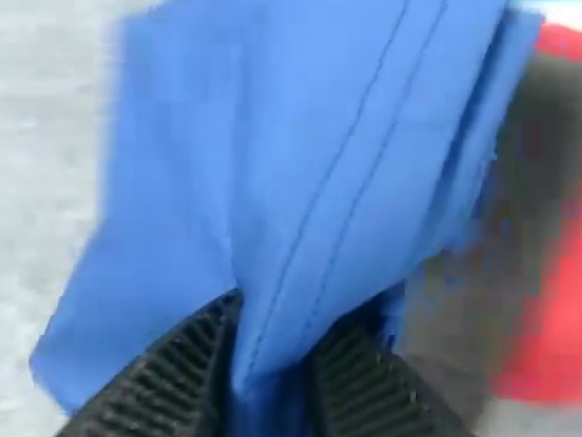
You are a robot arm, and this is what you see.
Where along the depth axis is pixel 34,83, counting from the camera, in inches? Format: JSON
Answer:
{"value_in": 9.7}
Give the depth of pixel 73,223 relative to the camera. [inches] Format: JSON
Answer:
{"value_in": 10.1}
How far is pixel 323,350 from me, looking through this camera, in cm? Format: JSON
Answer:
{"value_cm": 11.2}
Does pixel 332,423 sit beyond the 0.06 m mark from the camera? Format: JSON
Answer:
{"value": true}
